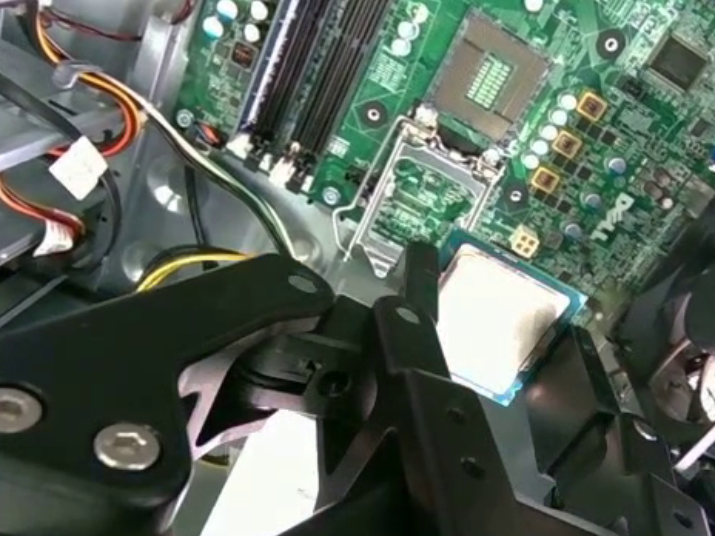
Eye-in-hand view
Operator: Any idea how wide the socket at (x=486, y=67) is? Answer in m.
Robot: About 0.04 meters
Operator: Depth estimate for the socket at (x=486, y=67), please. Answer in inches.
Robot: About 10 inches
